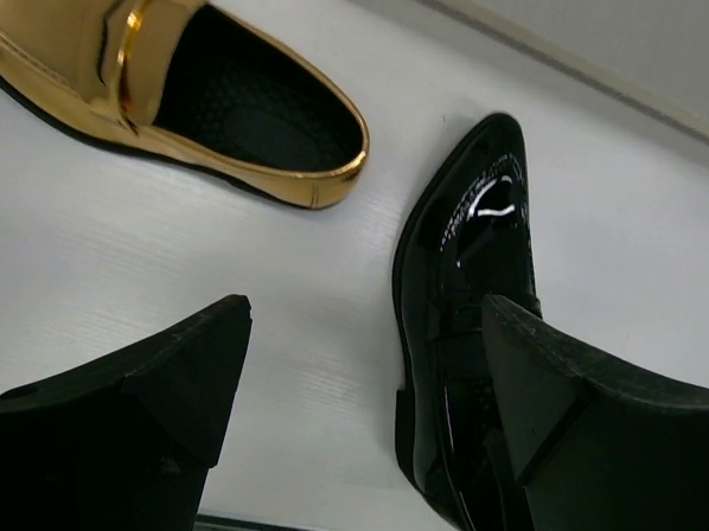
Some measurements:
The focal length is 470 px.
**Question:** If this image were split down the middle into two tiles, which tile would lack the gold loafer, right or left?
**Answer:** right

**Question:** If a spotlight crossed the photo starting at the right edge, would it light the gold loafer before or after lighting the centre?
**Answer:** after

